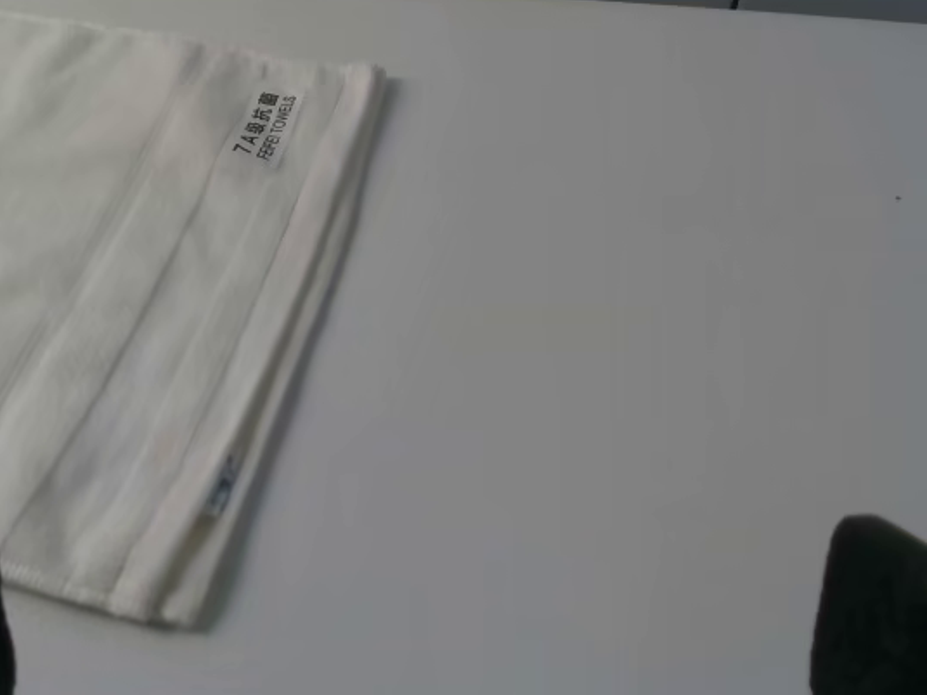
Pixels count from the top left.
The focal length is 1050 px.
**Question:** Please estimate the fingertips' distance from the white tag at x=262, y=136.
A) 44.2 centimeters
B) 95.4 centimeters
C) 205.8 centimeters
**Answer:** A)

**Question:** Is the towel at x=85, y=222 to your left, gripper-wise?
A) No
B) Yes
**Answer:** B)

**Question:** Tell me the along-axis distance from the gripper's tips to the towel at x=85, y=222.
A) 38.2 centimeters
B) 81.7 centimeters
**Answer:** A)

